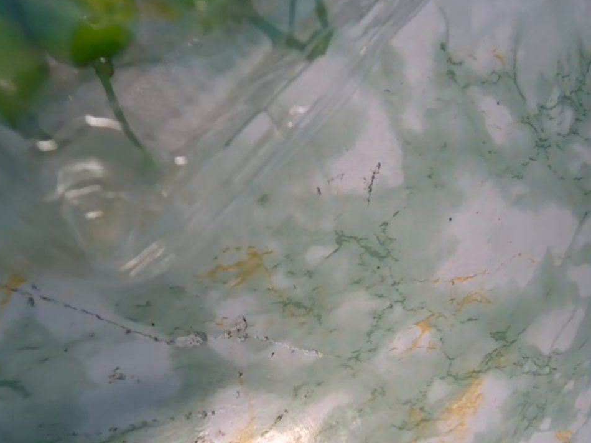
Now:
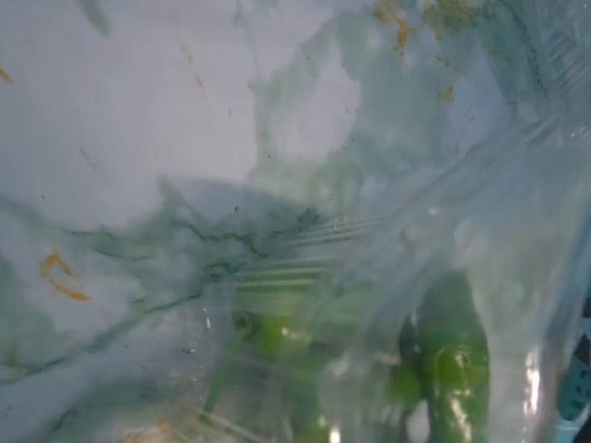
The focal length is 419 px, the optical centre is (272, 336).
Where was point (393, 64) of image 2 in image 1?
out of view
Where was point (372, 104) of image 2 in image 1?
out of view
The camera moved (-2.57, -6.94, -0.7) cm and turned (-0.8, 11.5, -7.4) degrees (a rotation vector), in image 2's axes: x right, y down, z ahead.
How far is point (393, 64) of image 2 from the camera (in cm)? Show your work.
Same point in image 1: out of view, so can't triangulate
Depth ≈ 15.0 cm
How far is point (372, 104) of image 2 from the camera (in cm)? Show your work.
Same point in image 1: out of view, so can't triangulate
Depth ≈ 14.8 cm
